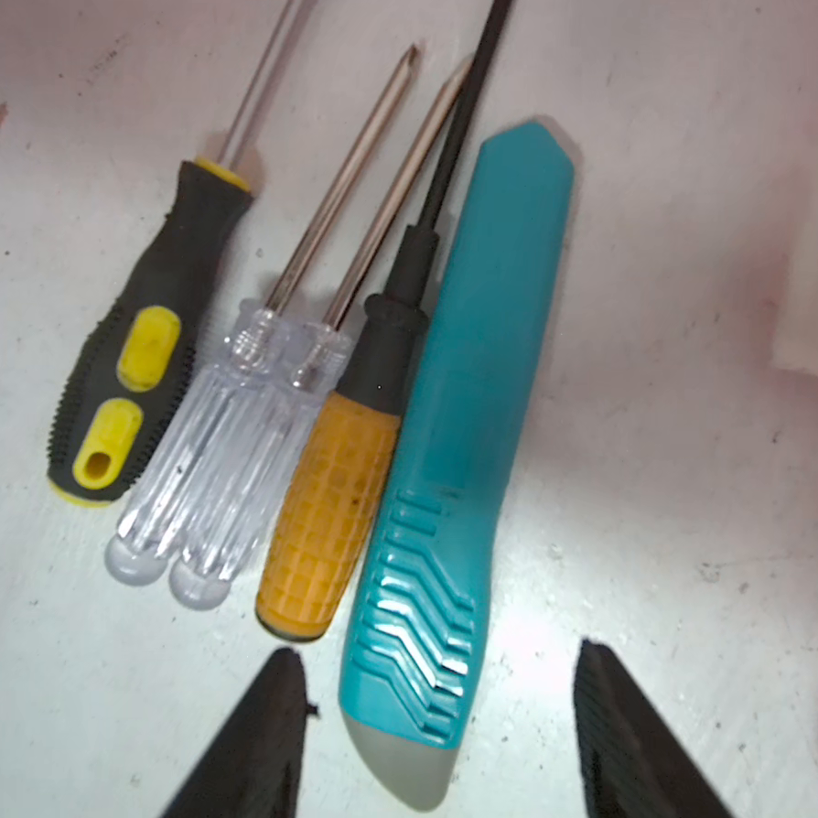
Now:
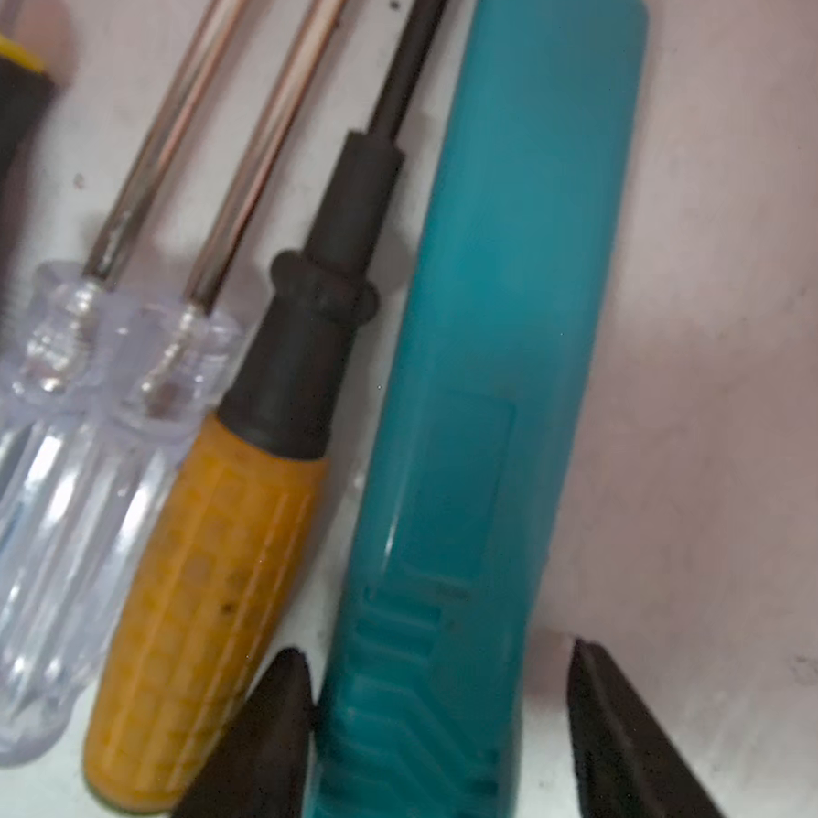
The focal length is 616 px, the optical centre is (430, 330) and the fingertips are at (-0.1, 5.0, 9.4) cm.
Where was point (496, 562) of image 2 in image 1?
[476, 475]
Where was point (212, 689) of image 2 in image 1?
[344, 555]
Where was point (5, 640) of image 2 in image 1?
[201, 530]
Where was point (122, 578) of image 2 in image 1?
[279, 490]
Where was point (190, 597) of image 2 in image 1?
[333, 497]
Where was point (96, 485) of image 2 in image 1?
[266, 432]
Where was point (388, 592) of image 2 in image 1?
[412, 494]
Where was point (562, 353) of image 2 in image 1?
[521, 354]
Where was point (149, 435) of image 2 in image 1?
[299, 401]
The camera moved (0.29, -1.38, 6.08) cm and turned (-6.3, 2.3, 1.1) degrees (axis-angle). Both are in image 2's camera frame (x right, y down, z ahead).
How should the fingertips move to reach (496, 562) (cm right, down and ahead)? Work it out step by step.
Match in image 1: (476, 475)
Lens distortion: small
With the camera's turn undone = (476, 475) rotated by (6.3, -2.3, -1.1) degrees = (453, 404)
Shift in y = 404 − 562 = -158 px
Pixels from centre = 404 − 330 = 74 px
Depth = (focal length × move down − pixels from centre × move ahead) / shift = (616 × (-1.38) − 74 × 6.08) / (-158) = (-850.08 − 449.92) / (-158) = -1300 / (-158) = 8.2 cm
Right of the camera ≈ 0.9 cm
Down from the camera ≈ 2.9 cm
From the fingertips = (right, down, depth) − fingertips = (0.9, 2.9, 8.2) − (-0.1, 5.0, 9.4) = (1.0, -2.1, -1.2) cm
If I closed now, would that point be between the fingertips? no
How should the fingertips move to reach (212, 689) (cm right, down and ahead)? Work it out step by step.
Match in image 1: (344, 555)
Lens distortion: small
With the camera's turn undone = (344, 555) rotated by (6.3, -2.3, -1.1) degrees = (325, 484)
Shift in y = 484 − 689 = -205 px
Pixels from centre = 484 − 330 = 154 px
Depth = (focal length × move down − pixels from centre × move ahead) / shift = (616 × (-1.38) − 154 × 6.08) / (-205) = (-850.08 − 936.32) / (-205) = -1786.4 / (-205) = 8.7 cm
Right of the camera ≈ -3.1 cm
Down from the camera ≈ 4.8 cm
From the fingertips = (right, down, depth) − fingertips = (-3.1, 4.8, 8.7) − (-0.1, 5.0, 9.4) = (-3.0, -0.2, -0.7) cm
If I closed now, would that point be between the fingertips? maybe
